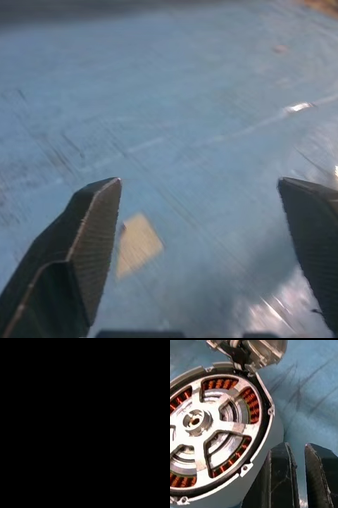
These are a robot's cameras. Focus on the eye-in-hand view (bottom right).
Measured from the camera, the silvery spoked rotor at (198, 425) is 5.7 inches away.
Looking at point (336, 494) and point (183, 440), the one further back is point (183, 440).
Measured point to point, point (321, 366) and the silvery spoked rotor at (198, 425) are 3.9 inches apart.
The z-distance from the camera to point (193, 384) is 6.7 inches.
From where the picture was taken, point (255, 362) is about 5.7 inches away.
